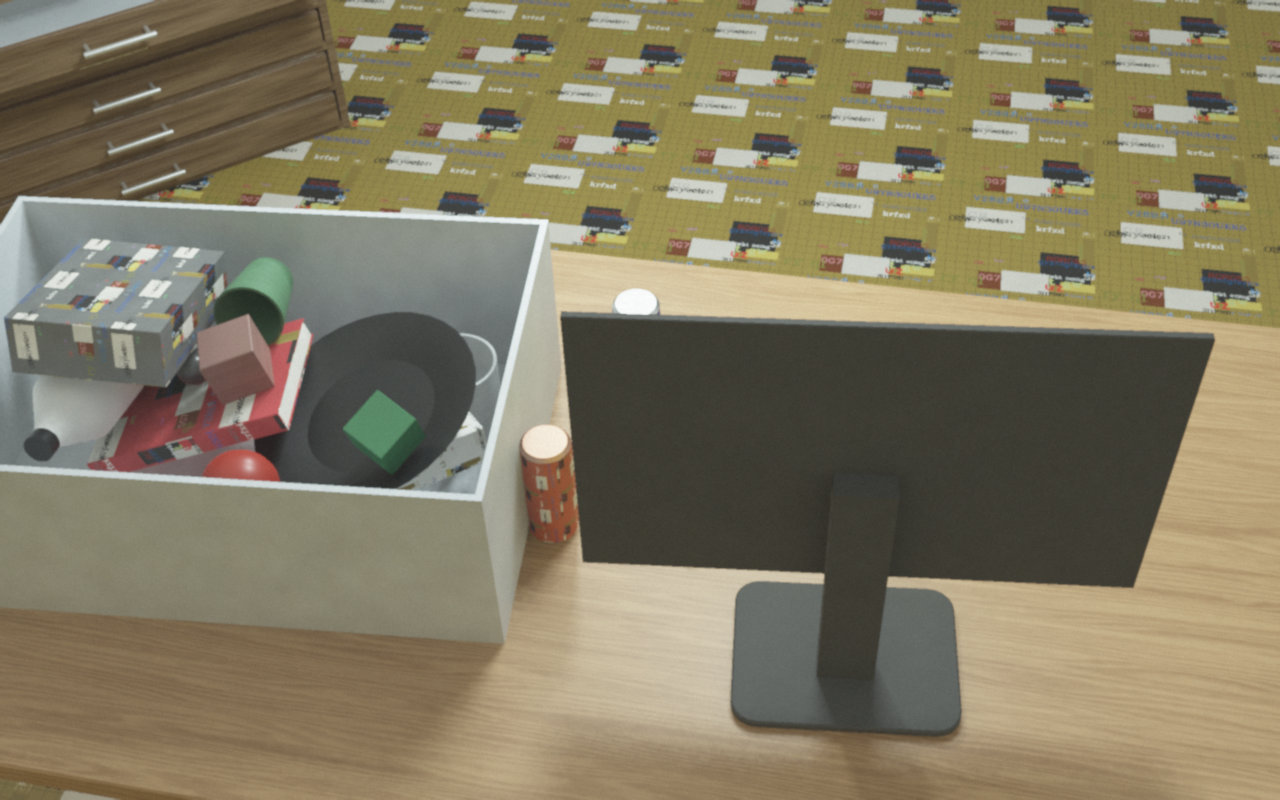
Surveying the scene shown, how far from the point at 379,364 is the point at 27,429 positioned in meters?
0.440

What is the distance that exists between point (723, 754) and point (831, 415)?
376mm

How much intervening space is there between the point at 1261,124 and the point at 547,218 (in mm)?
1477

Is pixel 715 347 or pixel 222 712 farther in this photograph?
pixel 222 712

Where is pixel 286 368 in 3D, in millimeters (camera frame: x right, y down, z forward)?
(-371, -33, 1599)

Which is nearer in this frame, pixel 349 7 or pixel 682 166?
pixel 682 166

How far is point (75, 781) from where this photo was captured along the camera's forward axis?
1441mm

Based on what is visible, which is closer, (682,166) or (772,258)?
(772,258)

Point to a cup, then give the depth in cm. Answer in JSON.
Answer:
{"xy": [260, 309], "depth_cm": 168.6}

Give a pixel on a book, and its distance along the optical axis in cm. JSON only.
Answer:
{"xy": [202, 414], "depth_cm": 159.0}

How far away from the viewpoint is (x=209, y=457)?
1709 mm

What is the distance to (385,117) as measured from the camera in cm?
323.4

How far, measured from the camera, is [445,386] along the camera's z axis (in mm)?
1579

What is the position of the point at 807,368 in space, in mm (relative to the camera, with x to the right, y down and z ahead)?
(134, -25, 1217)

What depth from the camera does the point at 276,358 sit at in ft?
5.312

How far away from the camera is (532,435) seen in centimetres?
154.3

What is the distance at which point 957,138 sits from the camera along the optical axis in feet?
10.237

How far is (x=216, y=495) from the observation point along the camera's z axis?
1406mm

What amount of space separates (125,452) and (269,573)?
0.233m
